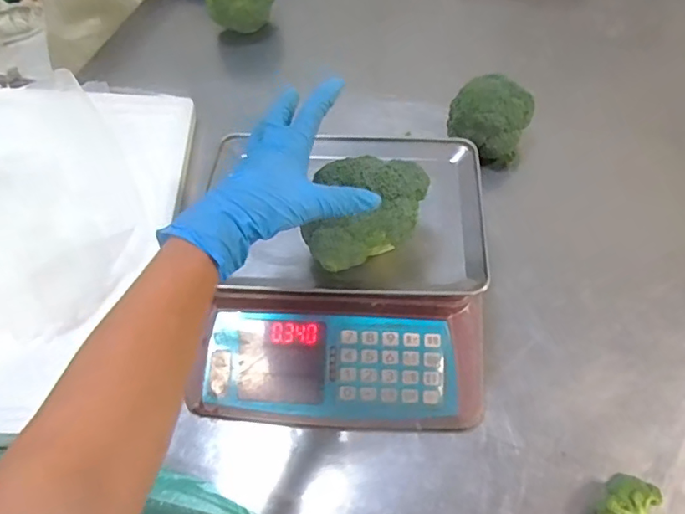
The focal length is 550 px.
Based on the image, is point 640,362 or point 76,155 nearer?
point 640,362

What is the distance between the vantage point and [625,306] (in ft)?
2.206

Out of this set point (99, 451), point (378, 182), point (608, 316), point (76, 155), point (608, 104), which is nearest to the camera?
point (99, 451)

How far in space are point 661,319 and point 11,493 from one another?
0.673 metres

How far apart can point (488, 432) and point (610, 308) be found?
23.3 cm

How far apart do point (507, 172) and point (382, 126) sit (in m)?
0.216

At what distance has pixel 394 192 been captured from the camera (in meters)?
0.528

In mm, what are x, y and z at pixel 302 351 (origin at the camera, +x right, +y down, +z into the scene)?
(-43, 102, 593)

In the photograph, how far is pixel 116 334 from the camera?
0.324 meters

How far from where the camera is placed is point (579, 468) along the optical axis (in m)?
0.551

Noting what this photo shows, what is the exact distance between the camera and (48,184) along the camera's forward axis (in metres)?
0.697

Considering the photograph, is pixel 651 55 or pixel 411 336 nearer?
pixel 411 336

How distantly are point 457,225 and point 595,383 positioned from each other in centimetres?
23.3

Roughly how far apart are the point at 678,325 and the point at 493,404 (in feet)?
0.838

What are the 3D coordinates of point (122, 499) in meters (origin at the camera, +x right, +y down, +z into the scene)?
(-0.112, 0.123, 0.279)

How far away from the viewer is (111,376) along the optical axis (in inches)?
11.86

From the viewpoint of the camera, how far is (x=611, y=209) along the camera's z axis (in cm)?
75.2

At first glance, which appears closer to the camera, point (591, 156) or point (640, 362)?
point (640, 362)

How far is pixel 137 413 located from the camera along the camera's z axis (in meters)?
0.302

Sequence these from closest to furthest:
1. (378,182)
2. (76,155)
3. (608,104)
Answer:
1. (378,182)
2. (76,155)
3. (608,104)

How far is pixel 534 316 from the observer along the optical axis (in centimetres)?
66.7

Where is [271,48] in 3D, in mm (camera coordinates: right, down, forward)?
(-143, -419, 1100)

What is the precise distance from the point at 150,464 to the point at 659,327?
1.961 feet
